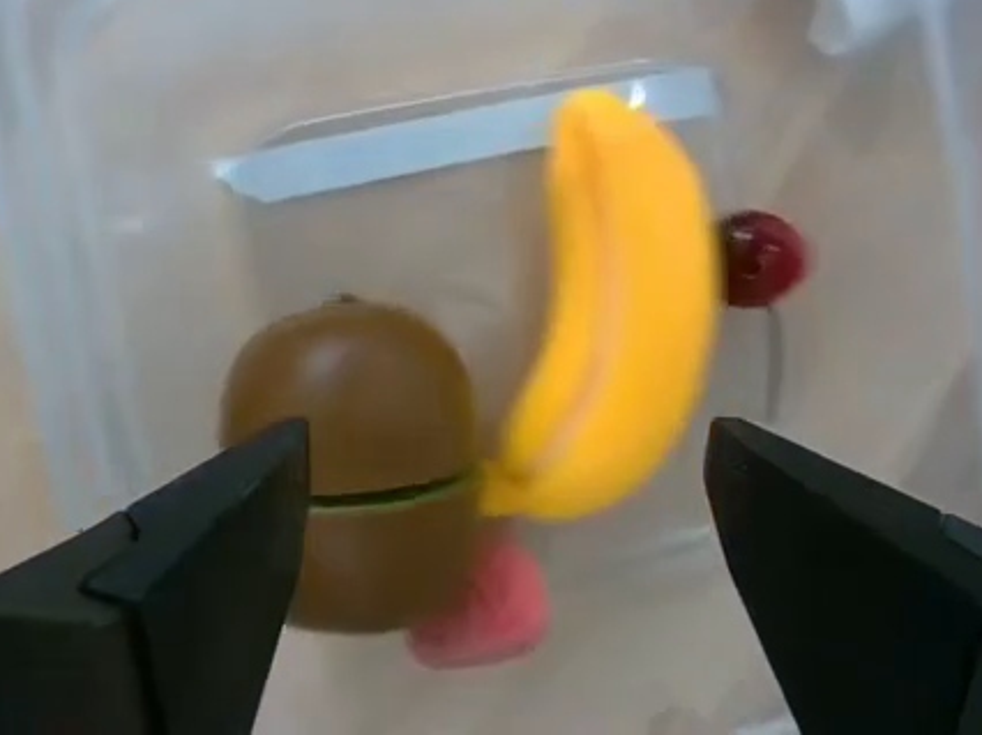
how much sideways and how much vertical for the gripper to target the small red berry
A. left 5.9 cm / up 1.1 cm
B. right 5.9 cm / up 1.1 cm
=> B. right 5.9 cm / up 1.1 cm
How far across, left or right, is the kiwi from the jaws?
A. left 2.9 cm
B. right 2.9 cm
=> A. left 2.9 cm
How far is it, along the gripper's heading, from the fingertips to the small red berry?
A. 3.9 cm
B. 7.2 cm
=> B. 7.2 cm
